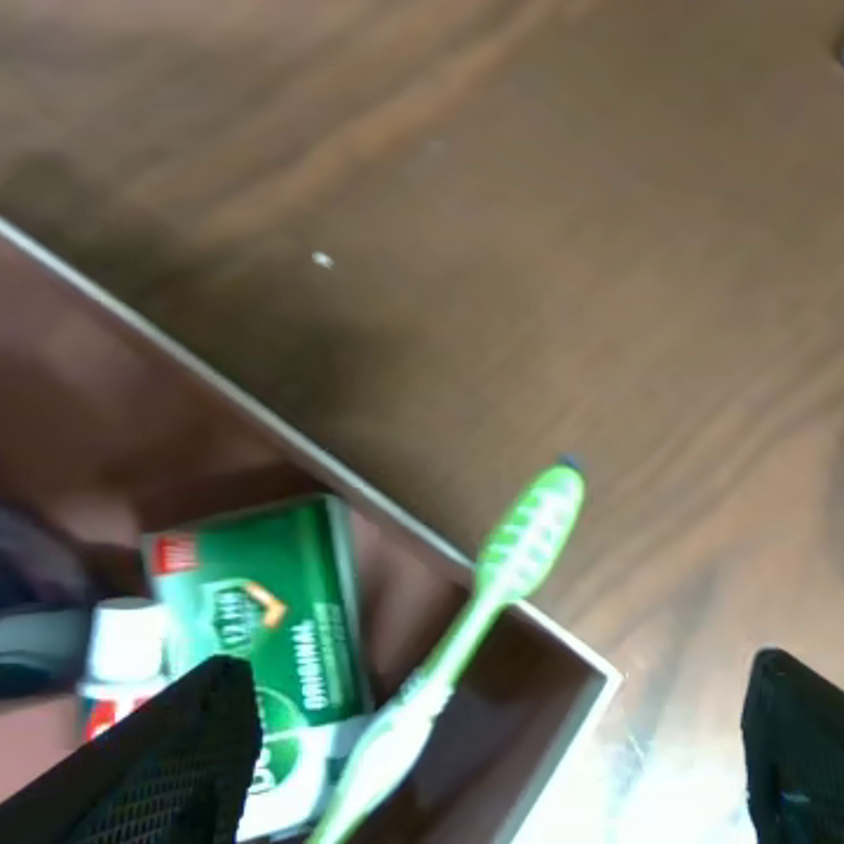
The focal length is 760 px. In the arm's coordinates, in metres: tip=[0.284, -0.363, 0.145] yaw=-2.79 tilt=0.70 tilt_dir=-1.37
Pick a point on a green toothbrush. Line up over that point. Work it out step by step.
Green toothbrush: at (481, 603)
Spot straight below the gripper: (419, 642)
Error right in the picture ≈ 0.007 m
Error up in the picture ≈ 0.011 m
Picture right, in the arm's axes = (cos(yaw), sin(yaw)) = (cos(-2.79), sin(-2.79)) = (-0.939, -0.344)
Picture up, in the arm's axes = (-sin(yaw), cos(yaw)) = (0.344, -0.939)
Move = error right · picture right + error up · picture up = 0.007 · (-0.939, -0.344) + 0.011 · (0.344, -0.939) = (-0.003, -0.013) m
New position = tip + move = (0.284, -0.363) + (-0.003, -0.013) = (0.281, -0.376) m
Distance to move = √((-0.003)² + (-0.013)²) = 0.013 m
Already lined up (within 0.02 m)? 0.013 < 0.02, so yes
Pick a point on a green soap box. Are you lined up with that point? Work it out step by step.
Green soap box: at (277, 645)
Spot straight below the gripper: (419, 642)
Error right in the picture ≈ -0.040 m
Error up in the picture ≈ 0.000 m
Picture right, in the arm's axes = (cos(yaw), sin(yaw)) = (cos(-2.79), sin(-2.79)) = (-0.939, -0.344)
Picture up, in the arm's axes = (-sin(yaw), cos(yaw)) = (0.344, -0.939)
Move = error right · picture right + error up · picture up = -0.040 · (-0.939, -0.344) + 0.000 · (0.344, -0.939) = (0.038, 0.014) m
New position = tip + move = (0.284, -0.363) + (0.038, 0.014) = (0.322, -0.349) m
Distance to move = √(0.038² + 0.014²) = 0.040 m
Lined up (within 0.02 m)? 0.040 ≥ 0.02, so no
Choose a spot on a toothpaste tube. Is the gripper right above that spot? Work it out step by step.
Toothpaste tube: at (111, 681)
Spot straight below the gripper: (419, 642)
Error right in the picture ≈ -0.082 m
Error up in the picture ≈ -0.009 m
Picture right, in the arm's axes = (cos(yaw), sin(yaw)) = (cos(-2.79), sin(-2.79)) = (-0.939, -0.344)
Picture up, in the arm's axes = (-sin(yaw), cos(yaw)) = (0.344, -0.939)
Move = error right · picture right + error up · picture up = -0.082 · (-0.939, -0.344) + (-0.009) · (0.344, -0.939) = (0.074, 0.037) m
New position = tip + move = (0.284, -0.363) + (0.074, 0.037) = (0.358, -0.326) m
Distance to move = √(0.074² + 0.037²) = 0.083 m
Lined up (within 0.02 m)? 0.083 ≥ 0.02, so no
